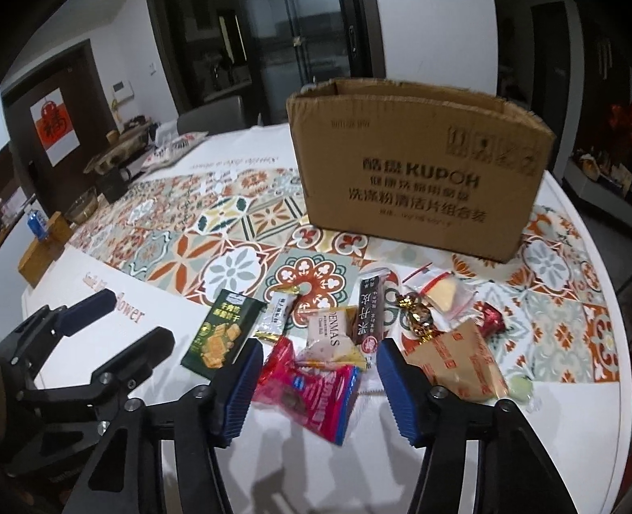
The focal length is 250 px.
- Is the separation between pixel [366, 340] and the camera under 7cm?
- no
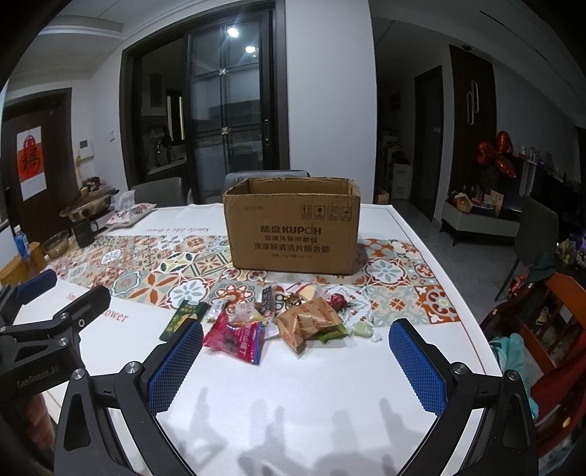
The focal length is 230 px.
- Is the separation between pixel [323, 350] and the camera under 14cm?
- no
